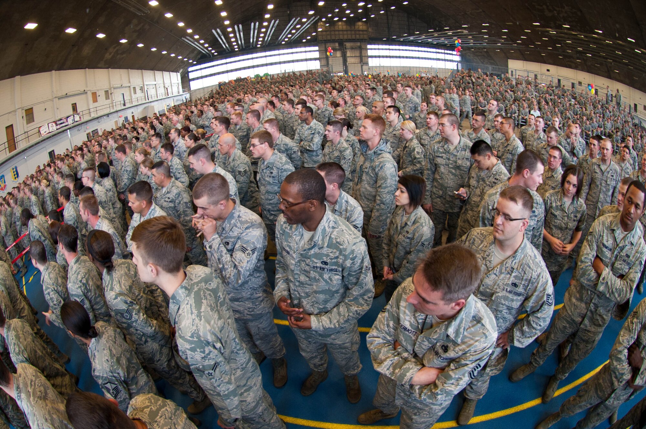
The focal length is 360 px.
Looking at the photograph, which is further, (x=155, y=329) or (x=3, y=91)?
(x=3, y=91)

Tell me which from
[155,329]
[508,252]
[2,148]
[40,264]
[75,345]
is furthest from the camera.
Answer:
[2,148]

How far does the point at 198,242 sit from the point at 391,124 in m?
3.88

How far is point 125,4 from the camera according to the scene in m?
14.9

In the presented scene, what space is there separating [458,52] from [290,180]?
169ft

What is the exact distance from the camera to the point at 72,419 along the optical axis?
1.56 metres

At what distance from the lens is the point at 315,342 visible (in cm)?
289

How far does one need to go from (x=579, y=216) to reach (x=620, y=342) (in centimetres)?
187

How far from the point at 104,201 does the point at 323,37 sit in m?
38.1

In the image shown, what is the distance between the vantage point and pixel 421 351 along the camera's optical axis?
2002mm

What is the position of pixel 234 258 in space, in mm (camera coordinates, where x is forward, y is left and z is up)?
(2787, 691, -347)

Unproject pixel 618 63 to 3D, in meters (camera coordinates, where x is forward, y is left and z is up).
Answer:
(24.16, -20.04, 10.21)

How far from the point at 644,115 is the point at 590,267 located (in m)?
29.1

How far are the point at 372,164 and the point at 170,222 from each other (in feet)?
8.48

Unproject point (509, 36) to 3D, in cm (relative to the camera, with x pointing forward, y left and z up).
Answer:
(3053, -1600, 1520)

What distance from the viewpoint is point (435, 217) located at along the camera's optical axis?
17.1ft

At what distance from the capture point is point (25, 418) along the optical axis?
316 centimetres

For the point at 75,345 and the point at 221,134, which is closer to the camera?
the point at 75,345

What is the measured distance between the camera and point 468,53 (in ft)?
153

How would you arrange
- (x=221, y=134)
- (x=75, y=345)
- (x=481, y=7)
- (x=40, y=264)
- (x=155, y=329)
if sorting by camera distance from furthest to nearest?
(x=481, y=7) → (x=221, y=134) → (x=75, y=345) → (x=40, y=264) → (x=155, y=329)

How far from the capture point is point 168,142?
20.6 feet

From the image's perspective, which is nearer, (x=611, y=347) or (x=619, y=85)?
(x=611, y=347)

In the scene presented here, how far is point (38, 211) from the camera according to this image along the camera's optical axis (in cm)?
806
